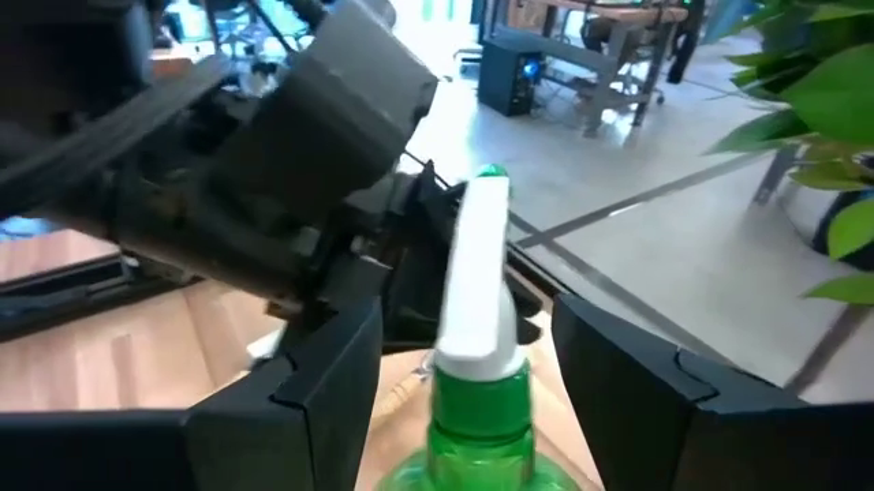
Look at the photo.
From the fingertips, the distance to the bottle comes to 40 millimetres.
